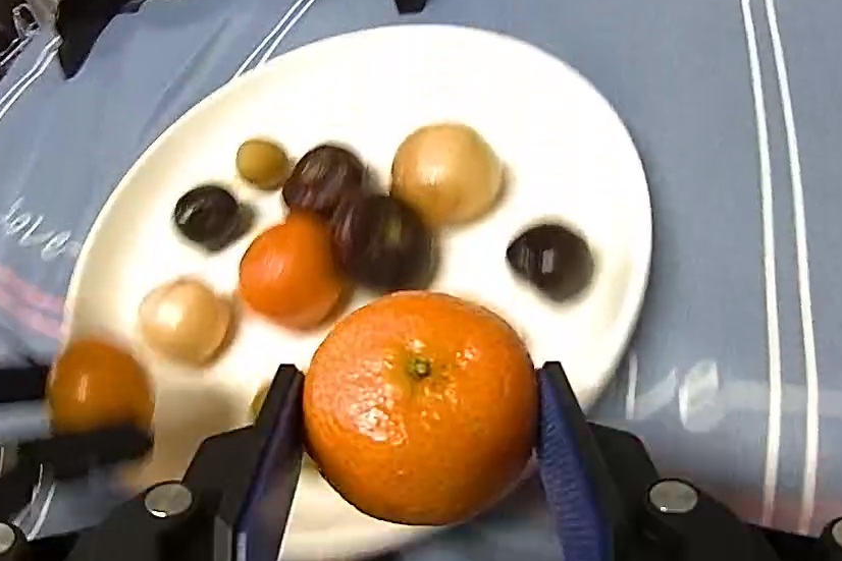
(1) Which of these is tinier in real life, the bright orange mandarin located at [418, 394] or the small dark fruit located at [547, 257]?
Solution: the small dark fruit
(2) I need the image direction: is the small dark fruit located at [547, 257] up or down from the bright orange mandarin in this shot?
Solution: up
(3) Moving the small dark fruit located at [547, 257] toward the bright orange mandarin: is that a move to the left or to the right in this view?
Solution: left
